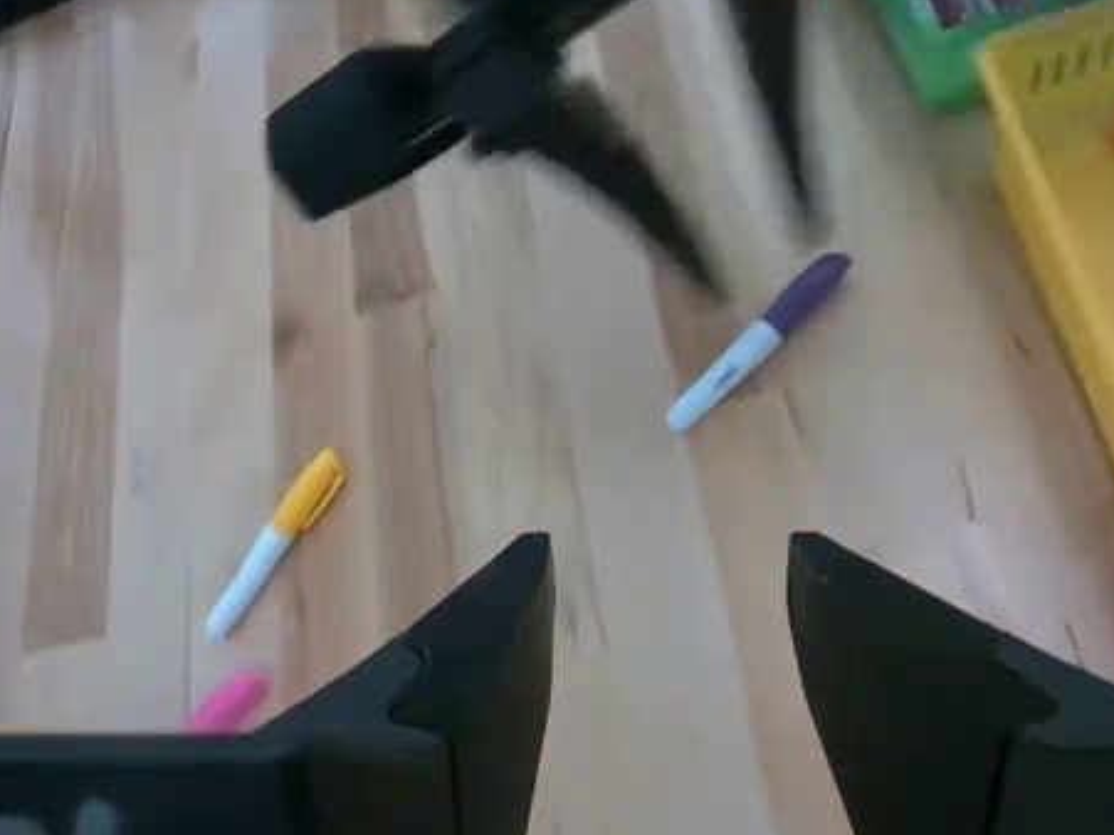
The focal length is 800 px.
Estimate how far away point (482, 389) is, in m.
0.328
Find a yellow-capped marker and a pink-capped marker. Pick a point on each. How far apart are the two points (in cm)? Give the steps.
Yellow-capped marker: at (319, 482), depth ≈ 32.6 cm
Pink-capped marker: at (226, 710), depth ≈ 30.4 cm
Difference in the image plane ≈ 9.0 cm
Depth difference = 32.6 - 30.4 = 2.2 cm
Total distance = sqrt(difference in the image plane^2 + depth difference^2) = sqrt(9.0^2 + 2.2^2) = 9.3 cm
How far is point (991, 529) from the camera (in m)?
0.258
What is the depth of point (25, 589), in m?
0.364
